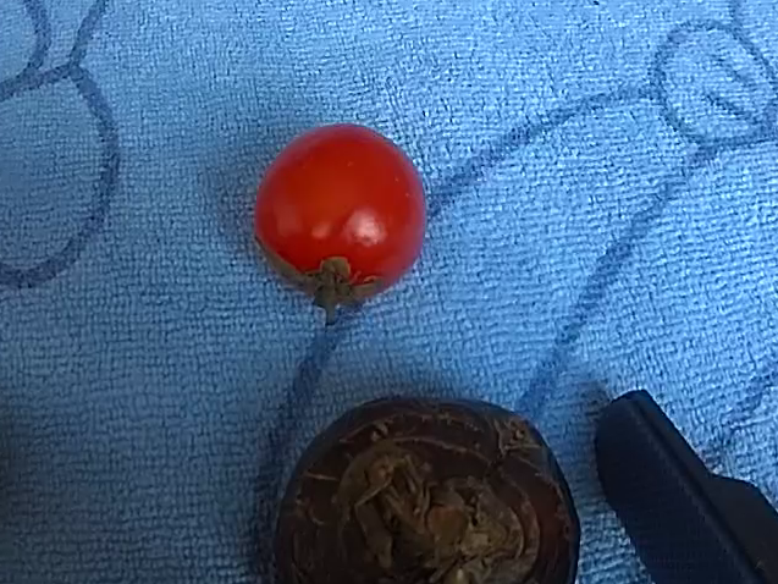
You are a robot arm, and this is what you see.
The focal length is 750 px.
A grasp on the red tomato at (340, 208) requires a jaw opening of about 2.6 centimetres.
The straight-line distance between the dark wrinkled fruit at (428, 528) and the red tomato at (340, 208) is 4.8 centimetres.
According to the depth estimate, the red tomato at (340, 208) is 10.9 centimetres from the camera.
